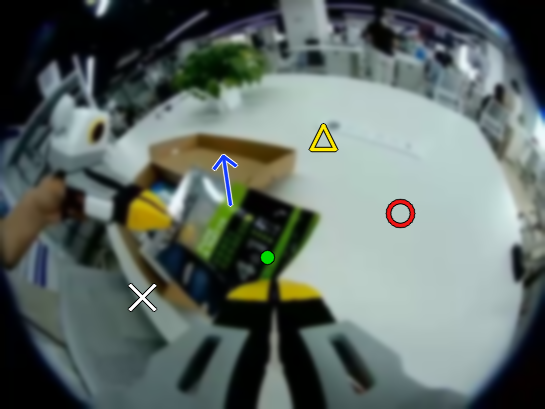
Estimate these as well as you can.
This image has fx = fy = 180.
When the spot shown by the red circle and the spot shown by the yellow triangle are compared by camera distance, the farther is the spot shown by the yellow triangle.
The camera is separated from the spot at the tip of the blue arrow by 38cm.
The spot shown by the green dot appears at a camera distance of 13cm.
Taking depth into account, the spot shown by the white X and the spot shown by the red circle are 49cm apart.
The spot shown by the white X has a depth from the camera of 24cm.
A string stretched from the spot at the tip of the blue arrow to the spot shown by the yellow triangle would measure 24cm.
